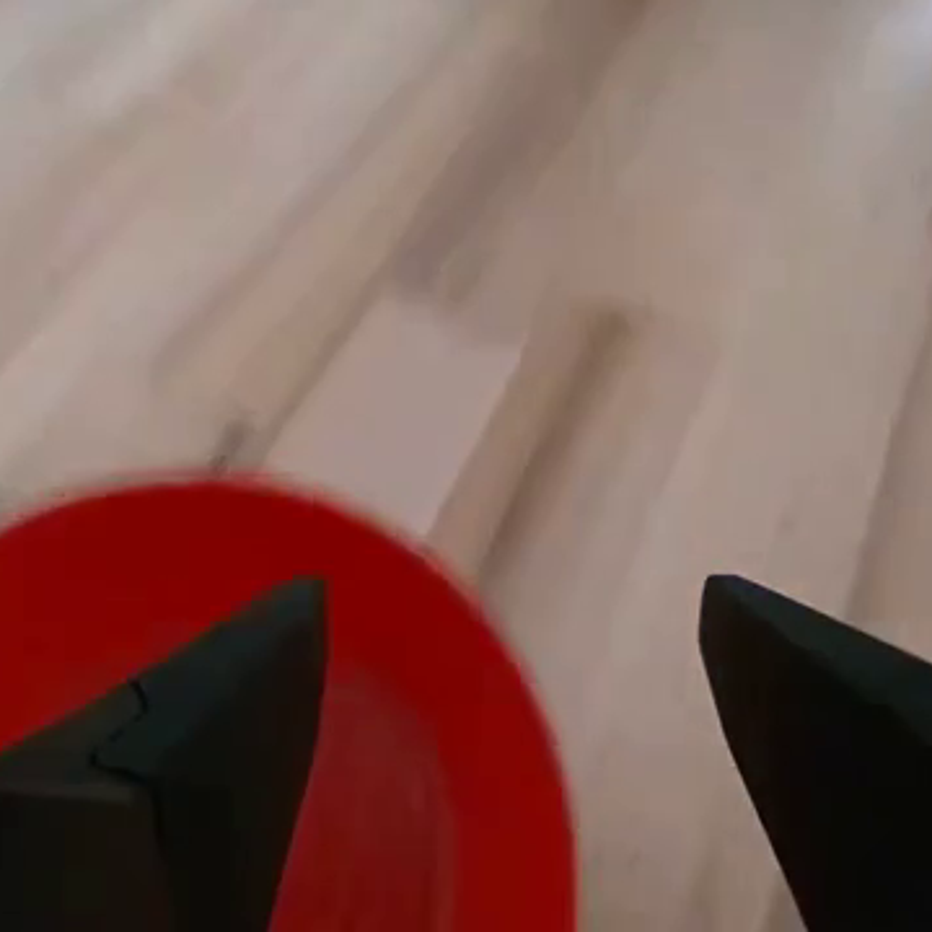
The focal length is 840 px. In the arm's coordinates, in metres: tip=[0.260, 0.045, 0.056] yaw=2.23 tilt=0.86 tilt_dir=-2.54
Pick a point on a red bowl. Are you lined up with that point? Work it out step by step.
Red bowl: pixel (389, 845)
Where the gripper would land if lowered vertically: (476, 729)
Error right in the picture ≈ -0.017 m
Error up in the picture ≈ -0.021 m
Picture right, in the arm's axes = (cos(yaw), sin(yaw)) = (cos(2.23), sin(2.23)) = (-0.612, 0.790)
Picture up, in the arm's axes = (-sin(yaw), cos(yaw)) = (-0.790, -0.612)
Move = error right * picture right + error up * picture up = -0.017 * (-0.612, 0.790) + (-0.021) * (-0.790, -0.612) = (0.027, -0.001) m
New position = tip + move = (0.260, 0.045) + (0.027, -0.001) = (0.287, 0.044) m
Length of the move = sqrt(0.027^2 + (-0.001)^2) = 0.027 m
Lined up (within 0.02 m)? 0.027 >= 0.02, so no
